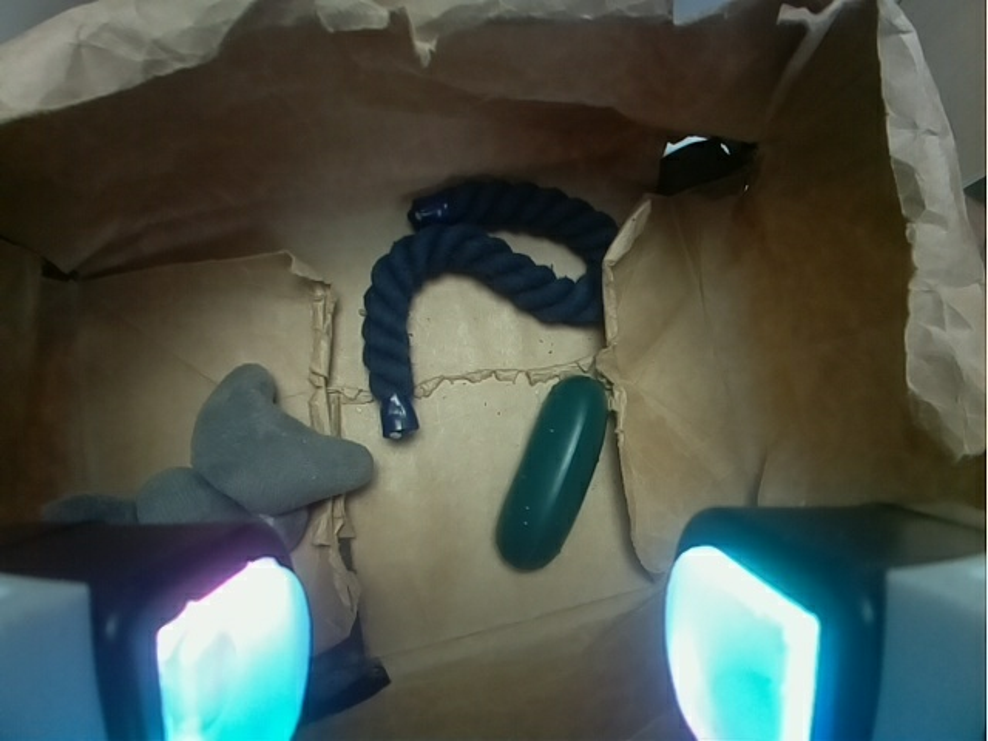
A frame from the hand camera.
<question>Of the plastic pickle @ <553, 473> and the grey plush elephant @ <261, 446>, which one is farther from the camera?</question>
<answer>the plastic pickle</answer>
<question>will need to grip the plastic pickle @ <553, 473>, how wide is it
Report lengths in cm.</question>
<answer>That'd be about 2.5 centimeters.</answer>
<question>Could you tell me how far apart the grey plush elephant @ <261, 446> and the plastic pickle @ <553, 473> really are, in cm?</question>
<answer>Roughly 9.5 centimeters.</answer>
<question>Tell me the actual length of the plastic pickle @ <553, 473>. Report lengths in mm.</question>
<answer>I'd guess 74 millimeters.</answer>
